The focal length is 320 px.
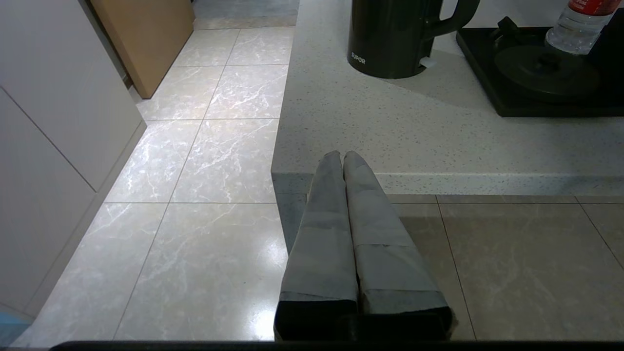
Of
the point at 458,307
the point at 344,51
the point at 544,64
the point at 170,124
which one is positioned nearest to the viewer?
the point at 544,64

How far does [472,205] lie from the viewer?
4.643 ft

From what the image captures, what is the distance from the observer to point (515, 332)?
1.056 meters

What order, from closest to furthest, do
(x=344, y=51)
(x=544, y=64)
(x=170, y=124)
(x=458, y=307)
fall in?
(x=544, y=64), (x=344, y=51), (x=458, y=307), (x=170, y=124)

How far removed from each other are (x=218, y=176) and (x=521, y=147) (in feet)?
4.593

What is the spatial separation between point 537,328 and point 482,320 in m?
0.176

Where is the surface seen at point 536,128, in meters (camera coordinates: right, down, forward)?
(0.300, -0.067, 0.422)

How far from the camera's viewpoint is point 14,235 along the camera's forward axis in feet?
3.459

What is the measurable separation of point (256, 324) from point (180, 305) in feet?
0.968

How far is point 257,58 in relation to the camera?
2.455 metres

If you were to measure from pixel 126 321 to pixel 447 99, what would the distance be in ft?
4.081

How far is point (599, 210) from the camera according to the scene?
1.357m

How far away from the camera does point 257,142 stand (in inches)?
69.31

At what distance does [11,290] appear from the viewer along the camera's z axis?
1.044m

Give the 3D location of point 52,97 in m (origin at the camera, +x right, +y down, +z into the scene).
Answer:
(-1.007, -0.311, 1.204)

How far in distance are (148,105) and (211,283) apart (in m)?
1.433

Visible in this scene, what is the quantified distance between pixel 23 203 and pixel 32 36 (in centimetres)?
59.9

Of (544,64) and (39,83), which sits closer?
(544,64)

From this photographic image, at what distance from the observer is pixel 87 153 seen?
1385mm

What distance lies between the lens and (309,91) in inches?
19.33

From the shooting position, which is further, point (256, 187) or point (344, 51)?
point (256, 187)

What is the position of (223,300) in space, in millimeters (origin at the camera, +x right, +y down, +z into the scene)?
(-328, 446, 1142)

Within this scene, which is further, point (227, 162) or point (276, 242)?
point (227, 162)
